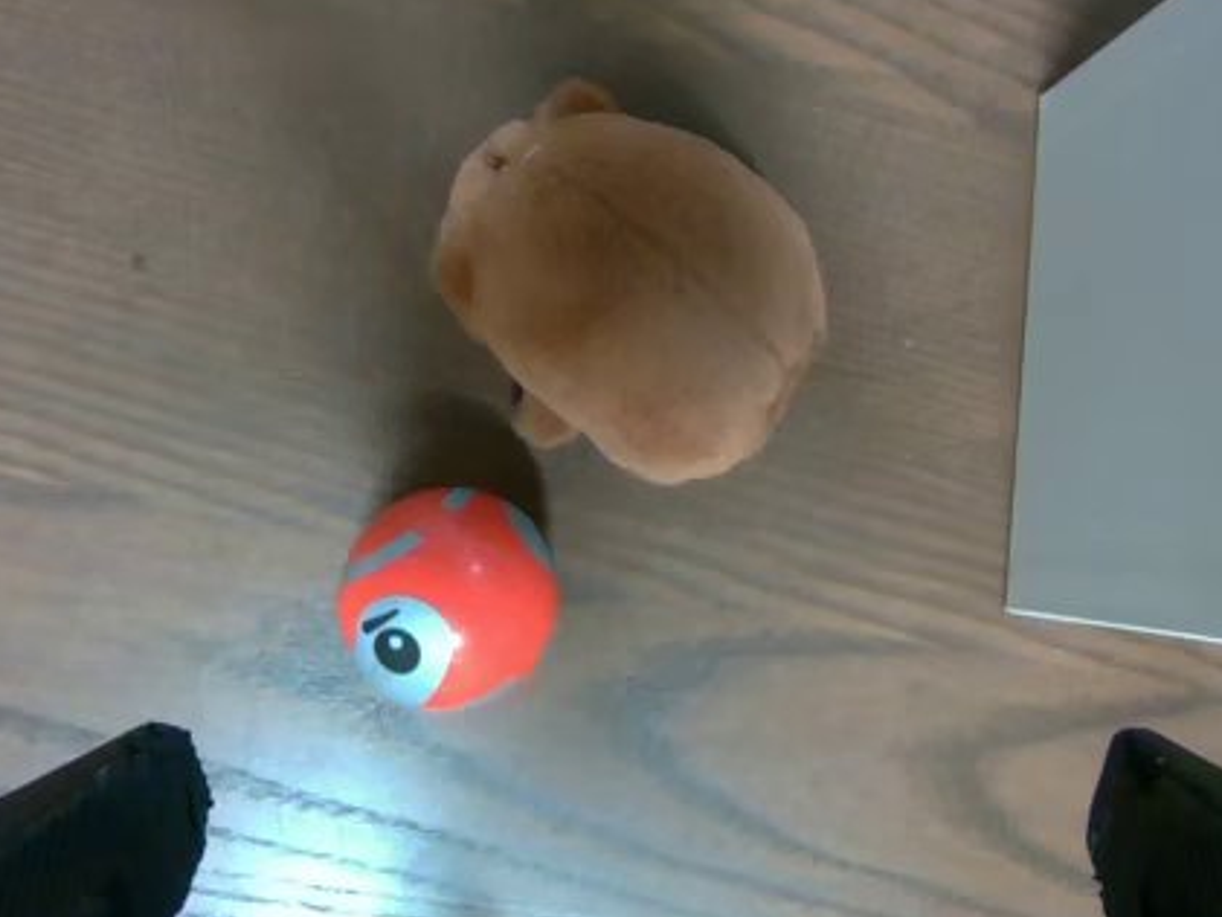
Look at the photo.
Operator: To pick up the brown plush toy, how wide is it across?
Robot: 10.2 cm
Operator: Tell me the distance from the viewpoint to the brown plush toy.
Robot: The brown plush toy sits about 22.5 cm away.
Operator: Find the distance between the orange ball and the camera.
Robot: Roughly 22.9 cm from the viewpoint.
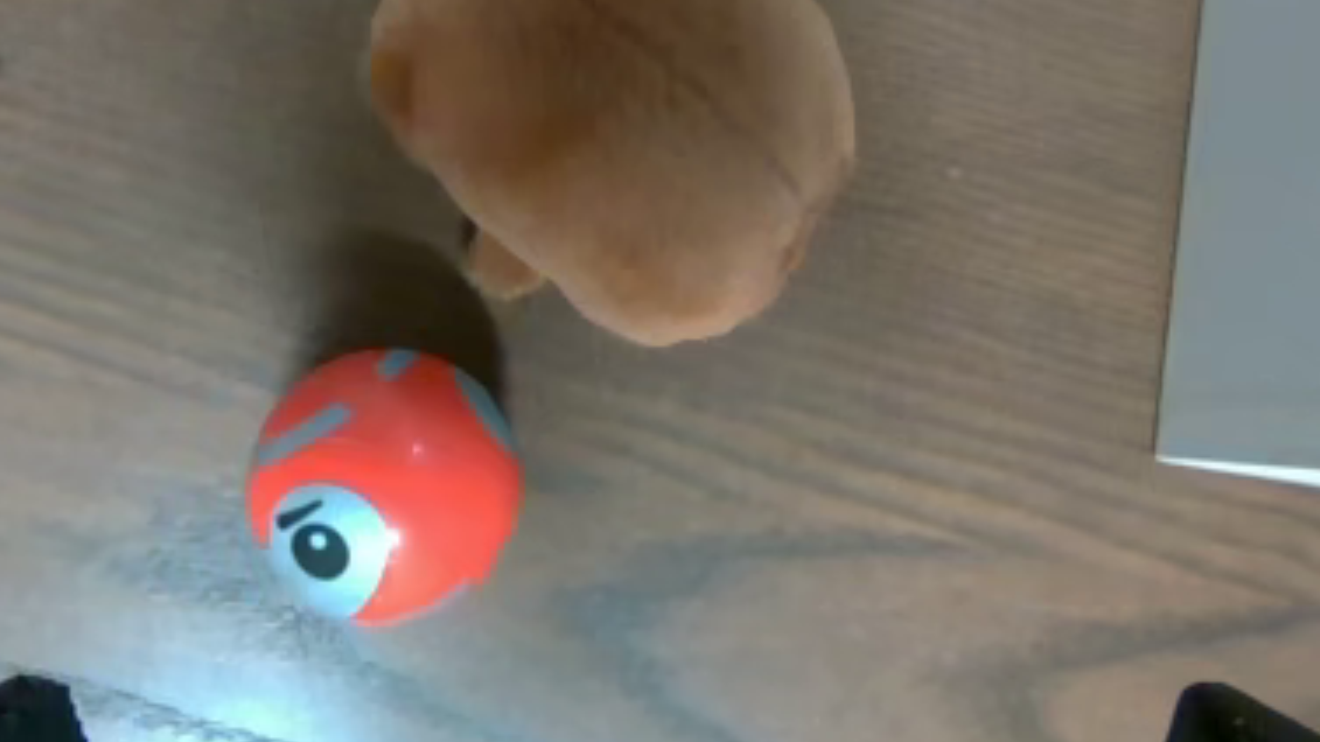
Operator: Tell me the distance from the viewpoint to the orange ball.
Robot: The orange ball sits about 22.3 cm away.
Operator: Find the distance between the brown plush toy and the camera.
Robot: Roughly 21.5 cm from the viewpoint.
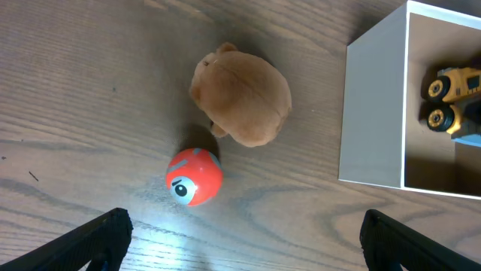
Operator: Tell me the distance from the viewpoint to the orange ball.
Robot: The orange ball sits about 23.1 cm away.
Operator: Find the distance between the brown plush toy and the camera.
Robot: Roughly 22.6 cm from the viewpoint.
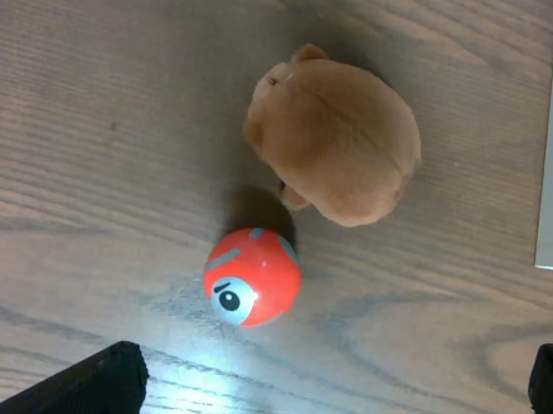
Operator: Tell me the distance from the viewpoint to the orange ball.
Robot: The orange ball sits about 22.3 cm away.
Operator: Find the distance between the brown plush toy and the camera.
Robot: Roughly 21.6 cm from the viewpoint.
